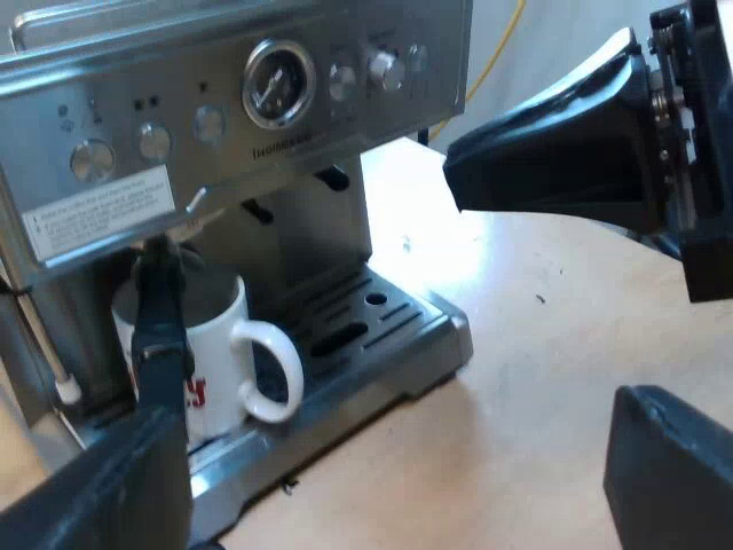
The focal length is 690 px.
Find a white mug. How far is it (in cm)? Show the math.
Position in the image: (222, 392)
Opposite edges: (233, 273), (246, 413)
Size in the image = √((246 − 233)² + (413 − 273)²) = 141 px
Physical size ≈ 9.4 cm
Depth = focal length × physical size / size in the image = 690 × 9.4 / 141 = 46.0 cm
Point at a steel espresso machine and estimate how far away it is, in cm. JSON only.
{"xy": [210, 123], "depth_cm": 34.2}
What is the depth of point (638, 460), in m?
0.11
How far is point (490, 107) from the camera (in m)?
1.59
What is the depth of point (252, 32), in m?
0.34
